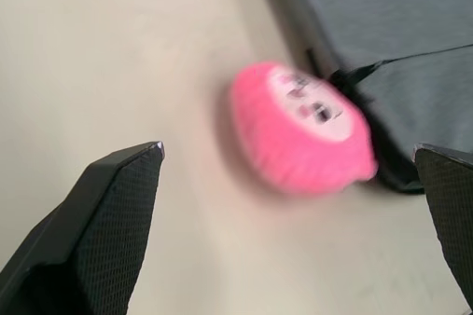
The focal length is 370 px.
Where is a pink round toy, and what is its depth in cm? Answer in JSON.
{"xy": [299, 130], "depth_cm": 19.7}
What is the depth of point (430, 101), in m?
0.27
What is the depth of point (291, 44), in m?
0.29
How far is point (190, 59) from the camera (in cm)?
25.4
